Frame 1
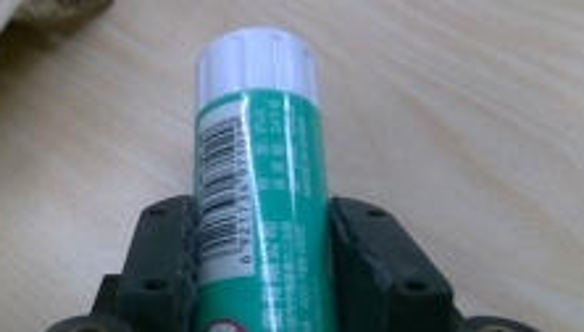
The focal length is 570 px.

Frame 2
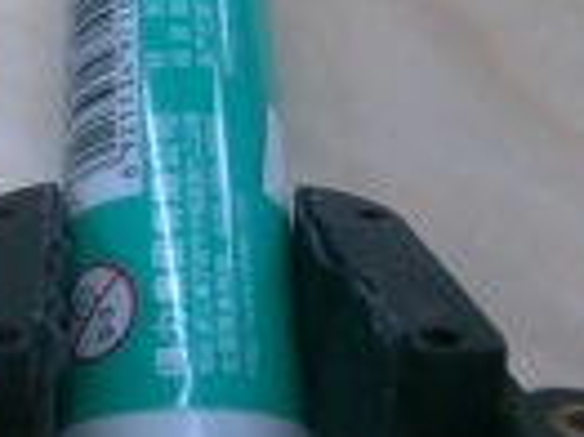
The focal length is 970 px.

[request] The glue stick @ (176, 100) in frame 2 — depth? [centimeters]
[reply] roughly 10 centimetres
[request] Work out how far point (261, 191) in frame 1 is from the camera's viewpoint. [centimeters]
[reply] roughly 9 centimetres
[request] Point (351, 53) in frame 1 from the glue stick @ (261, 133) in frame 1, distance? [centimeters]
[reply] roughly 8 centimetres
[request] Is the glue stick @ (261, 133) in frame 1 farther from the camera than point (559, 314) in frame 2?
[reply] no
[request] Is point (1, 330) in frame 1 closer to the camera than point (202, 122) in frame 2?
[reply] no
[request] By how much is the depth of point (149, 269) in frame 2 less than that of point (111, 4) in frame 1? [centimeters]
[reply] 8 centimetres
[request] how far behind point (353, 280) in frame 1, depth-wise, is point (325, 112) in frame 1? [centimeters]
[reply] roughly 7 centimetres
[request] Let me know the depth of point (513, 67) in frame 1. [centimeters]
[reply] roughly 17 centimetres
